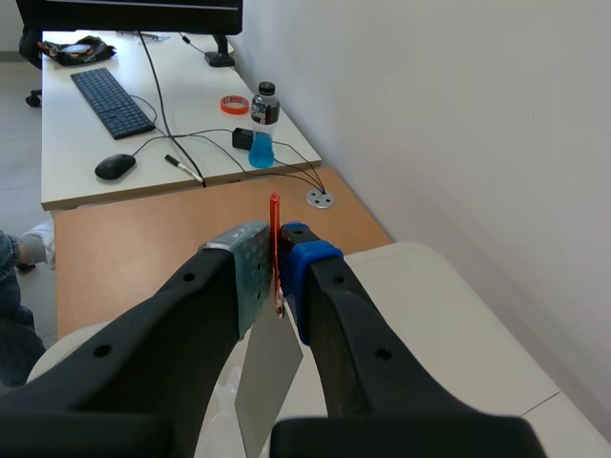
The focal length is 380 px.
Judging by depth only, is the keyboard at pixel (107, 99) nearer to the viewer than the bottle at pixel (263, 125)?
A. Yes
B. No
B
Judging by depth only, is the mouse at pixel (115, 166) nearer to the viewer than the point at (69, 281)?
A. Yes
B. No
B
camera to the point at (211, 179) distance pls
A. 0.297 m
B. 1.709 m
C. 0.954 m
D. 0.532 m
C
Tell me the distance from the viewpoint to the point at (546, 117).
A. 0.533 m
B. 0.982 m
A
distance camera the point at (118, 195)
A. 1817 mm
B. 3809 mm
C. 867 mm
C
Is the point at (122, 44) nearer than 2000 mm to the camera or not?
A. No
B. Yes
B
